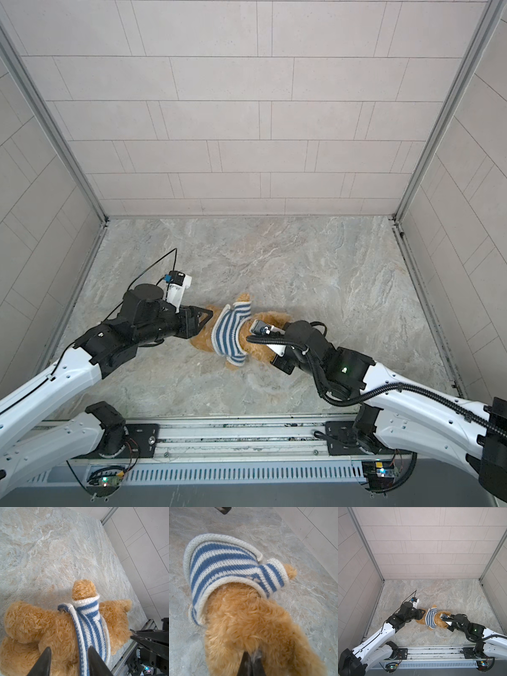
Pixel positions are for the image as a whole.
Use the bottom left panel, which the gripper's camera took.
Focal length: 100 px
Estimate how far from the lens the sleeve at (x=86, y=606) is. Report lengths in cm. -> 15.3
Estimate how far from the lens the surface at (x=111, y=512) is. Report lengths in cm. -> 72.0
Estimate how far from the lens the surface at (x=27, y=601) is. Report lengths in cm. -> 23.1
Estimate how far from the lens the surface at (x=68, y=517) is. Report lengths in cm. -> 49.1
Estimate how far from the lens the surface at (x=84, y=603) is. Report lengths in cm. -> 15.3
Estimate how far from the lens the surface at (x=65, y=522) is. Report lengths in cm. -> 46.2
